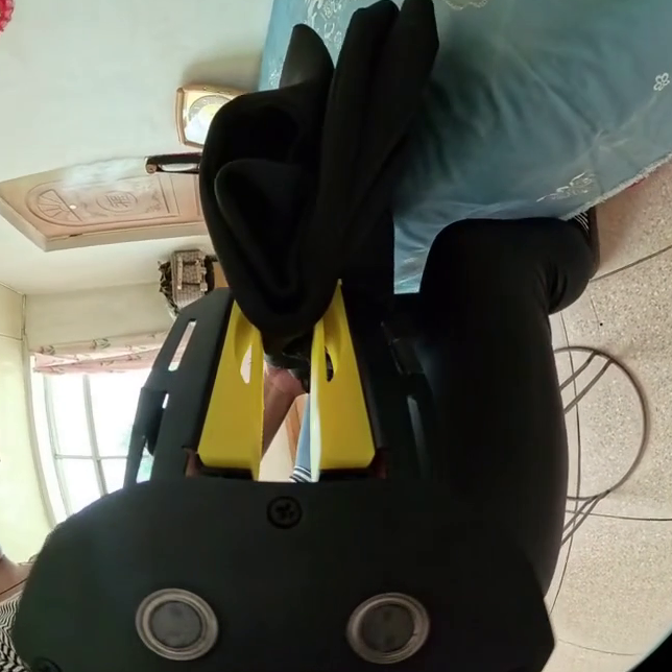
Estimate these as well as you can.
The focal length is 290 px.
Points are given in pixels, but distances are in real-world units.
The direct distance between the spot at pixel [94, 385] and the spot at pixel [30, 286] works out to 1.52 m.
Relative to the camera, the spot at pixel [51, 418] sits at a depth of 2.70 m.
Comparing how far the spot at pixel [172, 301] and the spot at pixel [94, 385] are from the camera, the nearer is the spot at pixel [172, 301].
